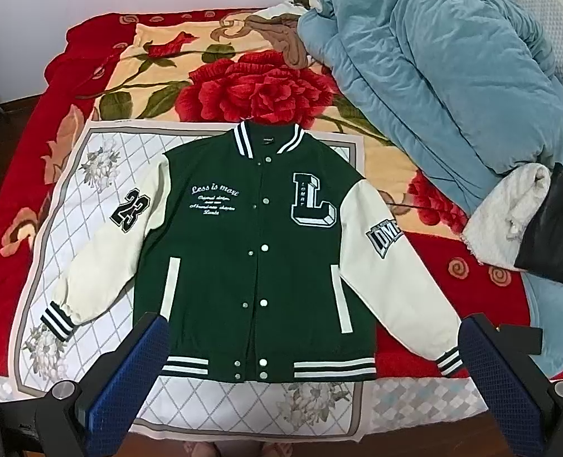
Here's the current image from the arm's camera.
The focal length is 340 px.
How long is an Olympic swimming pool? 50 metres
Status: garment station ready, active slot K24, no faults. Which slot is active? K24
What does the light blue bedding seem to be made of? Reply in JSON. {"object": "light blue bedding", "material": "fabric"}
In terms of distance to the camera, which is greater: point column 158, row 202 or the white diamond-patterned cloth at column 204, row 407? point column 158, row 202
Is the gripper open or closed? Open
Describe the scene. A varsity jacket with cream sleeves is spread out flat on a white quilted cloth. Beneath and around it is a red and yellow floral blanket, with light blue bedding bunched up at the upper right. Two gripper fingers reach in from the bottom corners.
